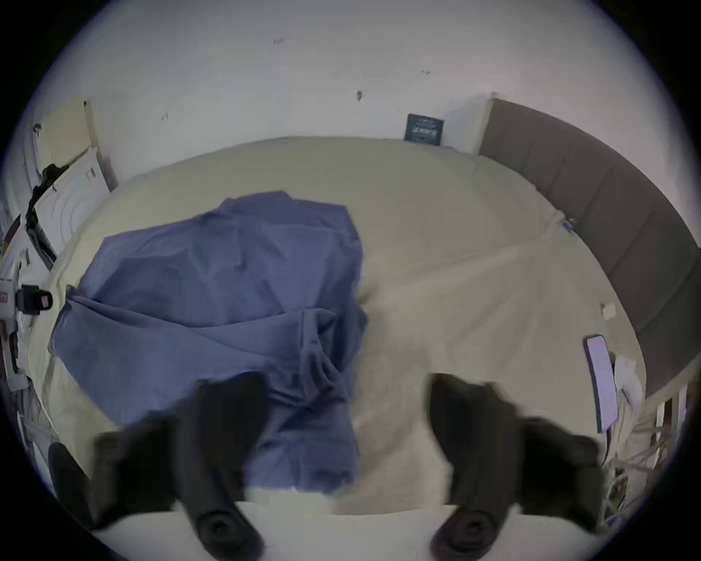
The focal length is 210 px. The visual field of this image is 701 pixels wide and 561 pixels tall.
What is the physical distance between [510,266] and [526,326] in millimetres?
105

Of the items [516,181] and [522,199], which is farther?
[516,181]

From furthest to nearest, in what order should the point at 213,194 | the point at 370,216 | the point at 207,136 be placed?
the point at 207,136 > the point at 213,194 > the point at 370,216

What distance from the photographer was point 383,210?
0.34 meters

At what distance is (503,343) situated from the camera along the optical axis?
18.7 cm

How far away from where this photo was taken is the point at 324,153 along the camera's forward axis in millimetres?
584

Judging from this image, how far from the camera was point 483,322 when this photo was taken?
0.669 ft

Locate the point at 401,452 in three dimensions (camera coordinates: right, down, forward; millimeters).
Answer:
(42, 141, 129)

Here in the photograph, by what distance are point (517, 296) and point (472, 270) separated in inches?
3.05

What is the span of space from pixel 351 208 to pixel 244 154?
633mm

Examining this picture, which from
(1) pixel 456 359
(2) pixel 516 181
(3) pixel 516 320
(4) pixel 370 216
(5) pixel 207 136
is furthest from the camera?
(5) pixel 207 136

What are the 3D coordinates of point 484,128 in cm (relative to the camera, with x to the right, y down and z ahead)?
(62.7, -71.2, 66.2)

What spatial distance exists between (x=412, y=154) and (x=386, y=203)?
1.387 ft

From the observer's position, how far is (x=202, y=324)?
0.675 feet

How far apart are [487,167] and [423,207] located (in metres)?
0.53

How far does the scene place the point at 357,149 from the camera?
0.63m

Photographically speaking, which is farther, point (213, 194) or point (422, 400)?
point (213, 194)

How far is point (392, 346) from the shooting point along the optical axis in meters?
0.19

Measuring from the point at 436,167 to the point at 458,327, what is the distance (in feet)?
1.70

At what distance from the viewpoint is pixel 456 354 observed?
0.18 m

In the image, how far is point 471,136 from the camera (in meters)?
0.76

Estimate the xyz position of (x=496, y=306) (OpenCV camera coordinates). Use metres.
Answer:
(0.182, 0.032, 0.217)

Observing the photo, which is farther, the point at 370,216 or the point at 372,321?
the point at 370,216
